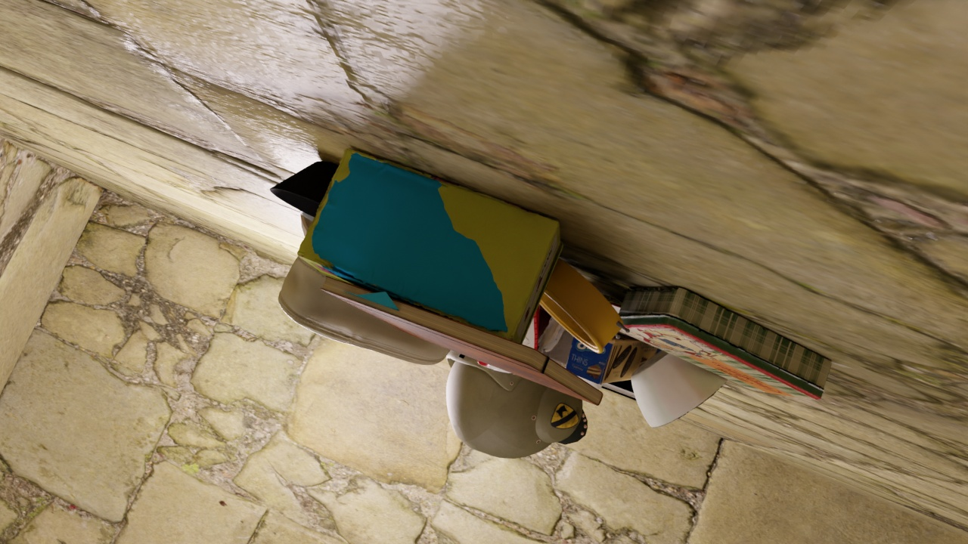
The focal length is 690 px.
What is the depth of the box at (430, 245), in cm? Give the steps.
Edge pixels: (321, 204), (545, 284)
Real size ~ 22.4 cm
Size in pixels = sqrt((545 - 321)**2 + (284 - 204)**2) = 238 px
Depth = focal length * real size / size in pixels = 690 * 22.4 / 238 = 64.9 cm
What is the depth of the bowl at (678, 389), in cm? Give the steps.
Edge pixels: (650, 426), (717, 375)
Real size ~ 10.3 cm
Size in pixels = sqrt((717 - 650)**2 + (426 - 375)**2) = 84 px
Depth = focal length * real size / size in pixels = 690 * 10.3 / 84 = 84.6 cm
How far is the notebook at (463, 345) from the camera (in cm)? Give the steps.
Edge pixels: (322, 286), (600, 391)
Real size ~ 27.5 cm
Size in pixels = sqrt((600 - 322)**2 + (391 - 286)**2) = 297 px
Depth = focal length * real size / size in pixels = 690 * 27.5 / 297 = 63.9 cm
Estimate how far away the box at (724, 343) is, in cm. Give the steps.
Edge pixels: (624, 296), (825, 384)
Real size ~ 23.3 cm
Size in pixels = sqrt((825 - 624)**2 + (384 - 296)**2) = 219 px
Depth = focal length * real size / size in pixels = 690 * 23.3 / 219 = 73.4 cm
